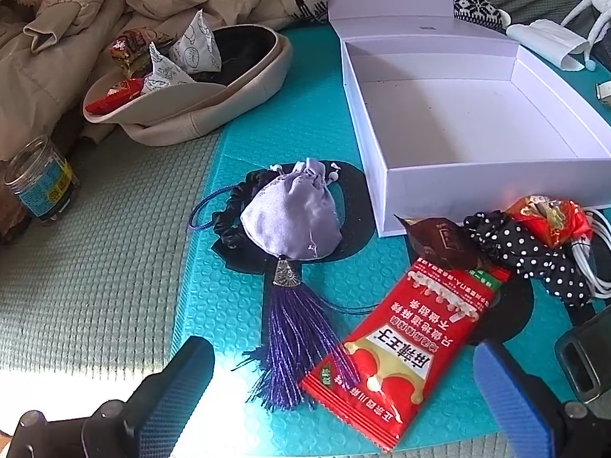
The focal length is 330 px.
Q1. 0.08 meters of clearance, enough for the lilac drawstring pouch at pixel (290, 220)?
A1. yes

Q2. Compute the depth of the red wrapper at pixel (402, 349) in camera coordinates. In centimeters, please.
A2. 17.2 centimeters from the camera.

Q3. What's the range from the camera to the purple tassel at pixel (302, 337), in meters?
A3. 0.180 meters.

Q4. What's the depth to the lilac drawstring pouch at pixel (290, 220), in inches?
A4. Estimated at 8.1 inches.

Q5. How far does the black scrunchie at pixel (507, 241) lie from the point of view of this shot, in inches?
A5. Around 7.8 inches.

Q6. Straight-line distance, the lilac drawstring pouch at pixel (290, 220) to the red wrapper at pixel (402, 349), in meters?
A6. roughly 0.102 meters

